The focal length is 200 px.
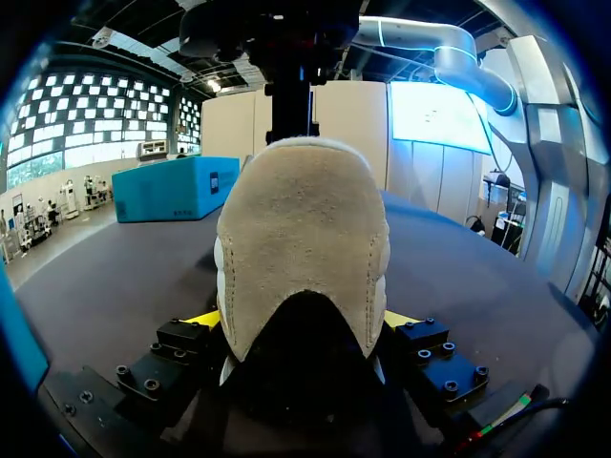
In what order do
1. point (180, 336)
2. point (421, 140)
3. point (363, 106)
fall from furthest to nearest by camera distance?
point (363, 106) > point (421, 140) > point (180, 336)

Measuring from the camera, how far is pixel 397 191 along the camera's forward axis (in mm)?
2105

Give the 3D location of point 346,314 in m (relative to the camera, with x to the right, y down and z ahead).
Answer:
(0.015, 0.029, 0.068)

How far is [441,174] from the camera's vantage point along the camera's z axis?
2.002 meters

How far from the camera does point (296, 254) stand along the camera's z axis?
67mm

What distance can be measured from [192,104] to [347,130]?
18.362 feet

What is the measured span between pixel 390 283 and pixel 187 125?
674.1 centimetres

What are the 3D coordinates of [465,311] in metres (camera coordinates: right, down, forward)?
(0.155, 0.075, 0.137)

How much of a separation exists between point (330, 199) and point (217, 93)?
7228 mm

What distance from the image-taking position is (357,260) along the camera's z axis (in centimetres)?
6.9

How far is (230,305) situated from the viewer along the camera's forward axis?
0.069 metres

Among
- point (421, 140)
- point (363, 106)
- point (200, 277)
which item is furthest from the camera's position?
point (363, 106)

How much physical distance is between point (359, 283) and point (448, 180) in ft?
8.902

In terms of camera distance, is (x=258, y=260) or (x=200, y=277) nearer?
(x=258, y=260)

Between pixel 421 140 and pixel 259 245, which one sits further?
pixel 421 140

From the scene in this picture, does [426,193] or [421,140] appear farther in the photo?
[426,193]

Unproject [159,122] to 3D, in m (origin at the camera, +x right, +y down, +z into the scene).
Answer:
(-4.155, -3.216, 4.062)

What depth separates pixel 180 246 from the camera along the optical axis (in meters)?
0.272

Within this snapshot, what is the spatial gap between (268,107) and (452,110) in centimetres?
207.5

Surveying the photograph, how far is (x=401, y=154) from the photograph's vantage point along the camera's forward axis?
1934mm

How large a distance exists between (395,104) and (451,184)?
1.227m

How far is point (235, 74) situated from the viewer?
4391 millimetres

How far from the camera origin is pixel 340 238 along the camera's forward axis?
6.8 cm
